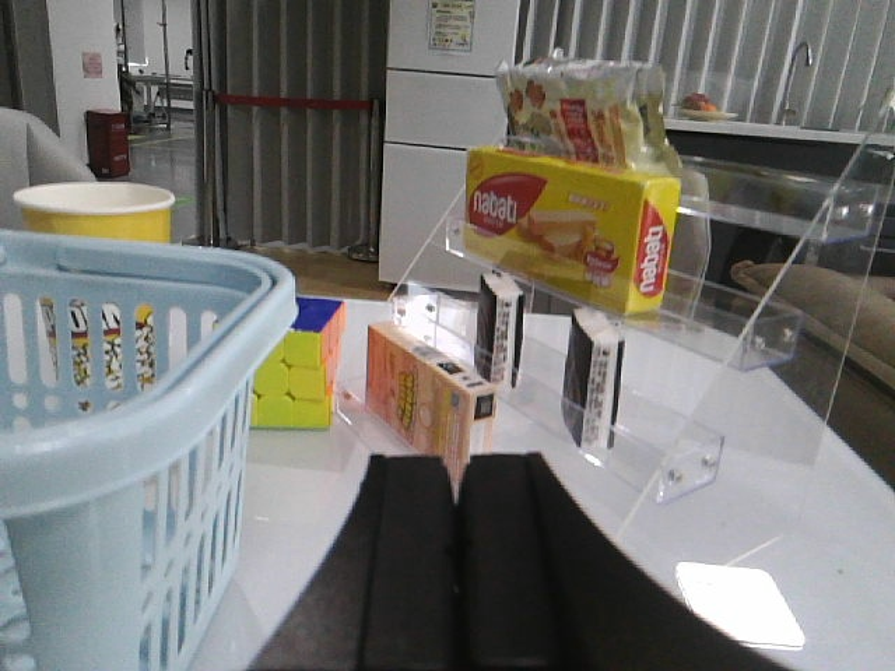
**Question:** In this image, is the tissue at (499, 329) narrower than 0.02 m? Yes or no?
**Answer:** no

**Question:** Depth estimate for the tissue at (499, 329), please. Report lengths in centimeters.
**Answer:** roughly 49.9 cm

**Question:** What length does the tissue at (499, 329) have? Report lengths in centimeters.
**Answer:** roughly 8.2 cm

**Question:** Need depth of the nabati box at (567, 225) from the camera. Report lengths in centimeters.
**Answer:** roughly 50.3 cm

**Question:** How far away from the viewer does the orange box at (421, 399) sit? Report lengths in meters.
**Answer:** roughly 0.531 m

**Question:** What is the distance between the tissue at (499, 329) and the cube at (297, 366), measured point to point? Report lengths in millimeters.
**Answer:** roughly 176 mm

